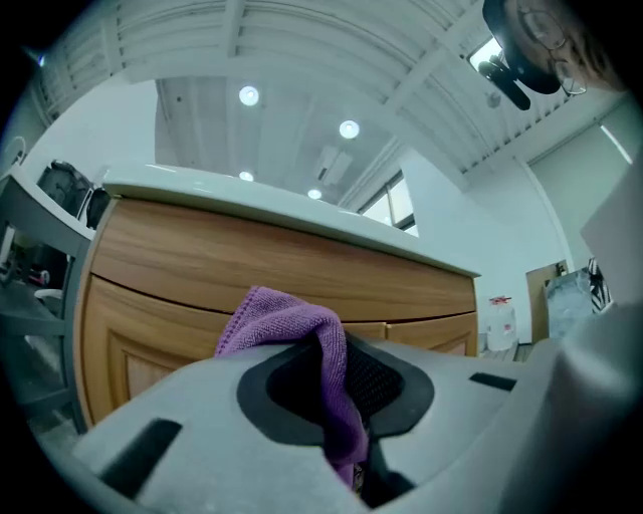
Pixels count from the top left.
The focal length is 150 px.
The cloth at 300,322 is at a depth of 3.3 in.
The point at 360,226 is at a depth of 5.3 in.
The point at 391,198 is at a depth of 175.4 in.
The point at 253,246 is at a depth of 4.2 in.
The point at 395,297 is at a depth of 5.8 in.
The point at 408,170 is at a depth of 136.4 in.
